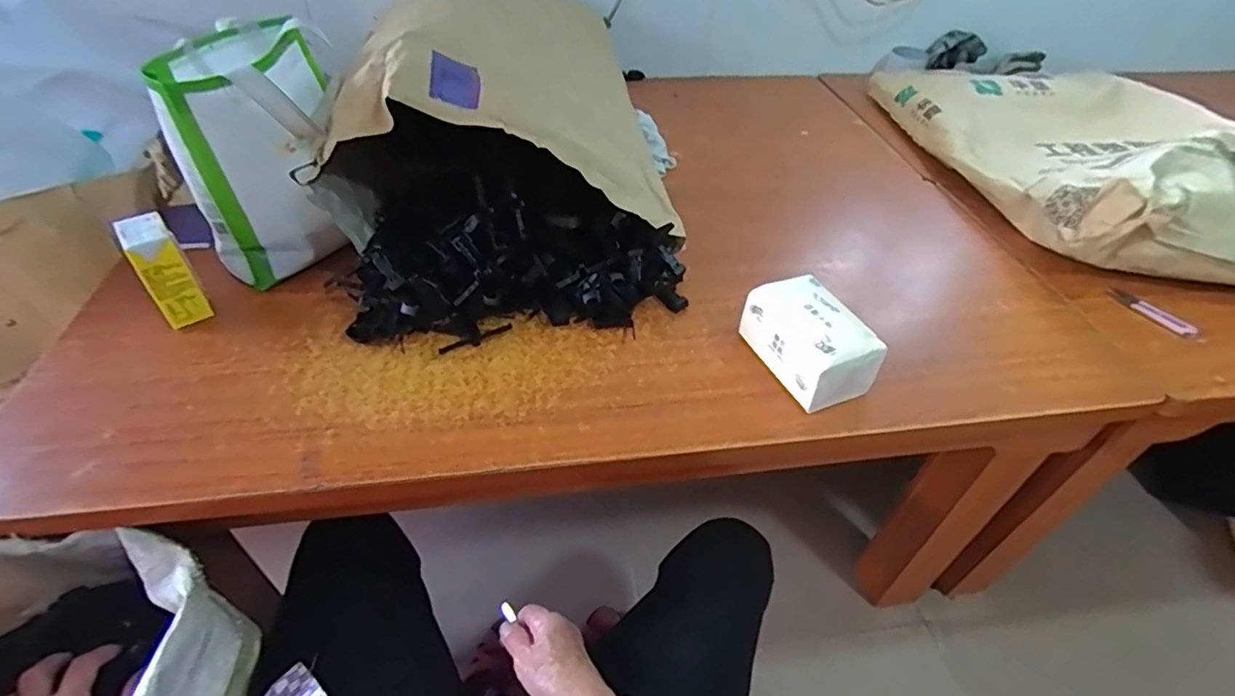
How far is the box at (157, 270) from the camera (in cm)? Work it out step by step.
Opposite edges: (133, 216), (196, 323)
Real size ≈ 14.0 cm
Apparent size = √((196 − 133)² + (323 − 216)²) = 124 px
Focal length ≈ 580 px
Depth = focal length × real size / apparent size = 580 × 14.0 / 124 = 65.5 cm
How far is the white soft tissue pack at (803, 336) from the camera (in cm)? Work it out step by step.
Opposite edges: (755, 287), (863, 394)
Real size ≈ 16.6 cm
Apparent size = √((863 − 755)² + (394 − 287)²) = 152 px
Depth = focal length × real size / apparent size = 580 × 16.6 / 152 = 63.3 cm
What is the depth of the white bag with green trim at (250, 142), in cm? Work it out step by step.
Opposite edges: (219, 21), (328, 255)
Real size ≈ 31.0 cm
Apparent size = √((328 − 219)² + (255 − 21)²) = 258 px
Depth = focal length × real size / apparent size = 580 × 31.0 / 258 = 69.7 cm
